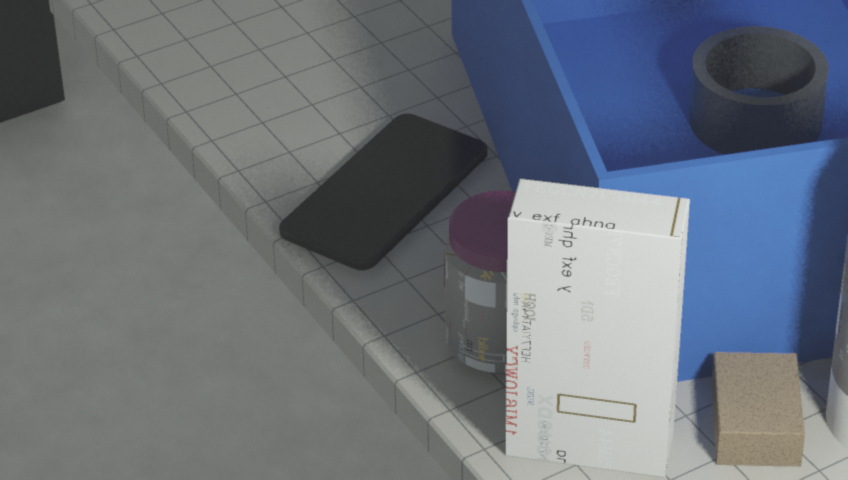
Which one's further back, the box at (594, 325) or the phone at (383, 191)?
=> the phone
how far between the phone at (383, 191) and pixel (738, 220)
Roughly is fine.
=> 30cm
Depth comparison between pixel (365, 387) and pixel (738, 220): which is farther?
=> pixel (365, 387)
